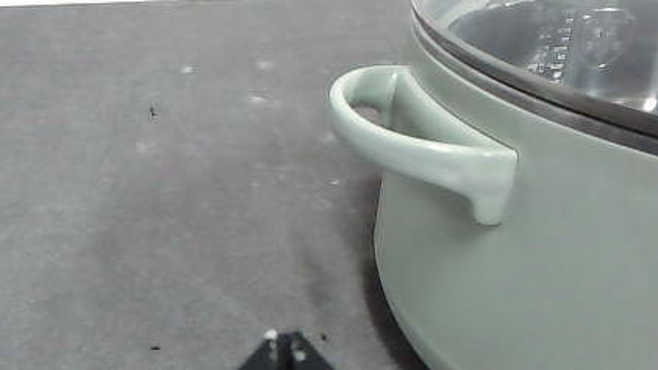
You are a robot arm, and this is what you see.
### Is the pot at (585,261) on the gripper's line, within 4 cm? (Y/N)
N

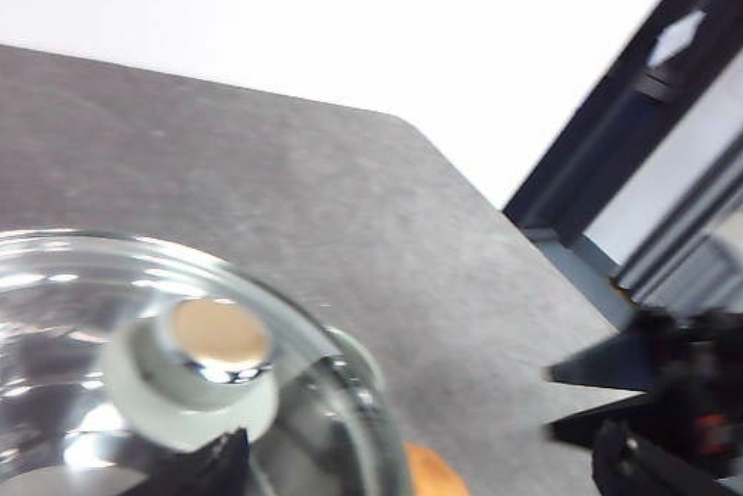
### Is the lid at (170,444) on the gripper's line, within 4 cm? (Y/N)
N

